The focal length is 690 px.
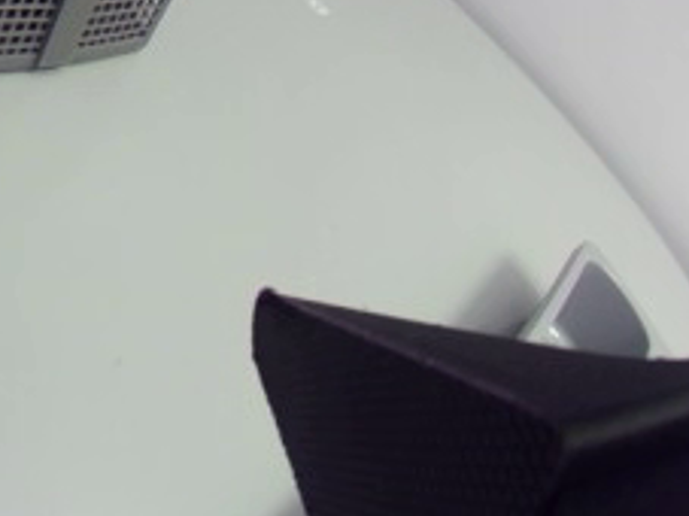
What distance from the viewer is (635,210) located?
71.4 centimetres

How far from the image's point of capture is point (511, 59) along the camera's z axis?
2.430ft

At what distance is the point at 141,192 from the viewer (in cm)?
32.2

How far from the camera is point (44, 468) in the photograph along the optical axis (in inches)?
8.86

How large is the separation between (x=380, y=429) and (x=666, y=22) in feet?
2.38

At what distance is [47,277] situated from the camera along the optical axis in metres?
0.27

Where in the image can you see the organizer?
[578, 302]

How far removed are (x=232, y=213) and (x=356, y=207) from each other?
93 mm

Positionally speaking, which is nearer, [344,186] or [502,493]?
[502,493]

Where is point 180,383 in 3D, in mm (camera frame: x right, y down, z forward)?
(-66, 53, 280)

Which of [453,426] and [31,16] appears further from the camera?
[31,16]

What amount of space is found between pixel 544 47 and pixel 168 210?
559 mm

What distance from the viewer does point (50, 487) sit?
223 millimetres

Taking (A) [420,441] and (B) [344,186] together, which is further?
(B) [344,186]

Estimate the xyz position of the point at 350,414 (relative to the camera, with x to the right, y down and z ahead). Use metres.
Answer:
(0.002, 0.020, 0.087)

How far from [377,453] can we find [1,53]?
0.976 feet

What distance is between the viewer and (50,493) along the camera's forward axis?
0.728ft

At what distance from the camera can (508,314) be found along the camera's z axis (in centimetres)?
45.5
